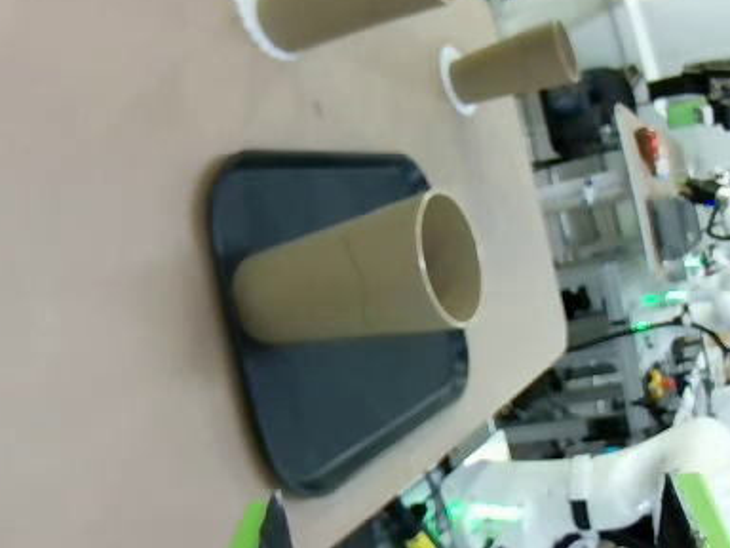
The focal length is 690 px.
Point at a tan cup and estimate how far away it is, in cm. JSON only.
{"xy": [394, 269], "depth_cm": 39.2}
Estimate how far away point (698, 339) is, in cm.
278.4
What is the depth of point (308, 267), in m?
0.429
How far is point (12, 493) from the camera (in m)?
0.294
